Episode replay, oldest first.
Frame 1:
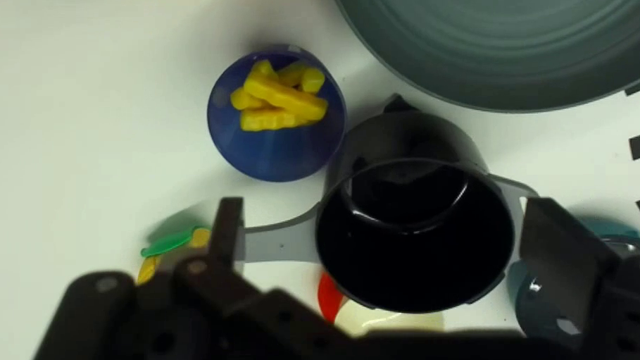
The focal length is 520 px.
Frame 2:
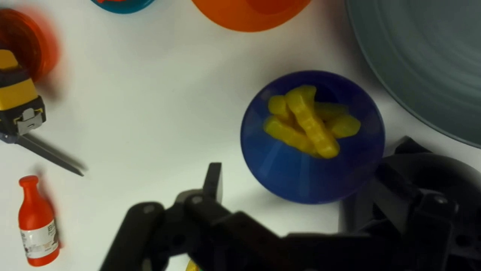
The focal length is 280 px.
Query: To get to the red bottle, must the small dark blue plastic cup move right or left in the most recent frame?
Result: left
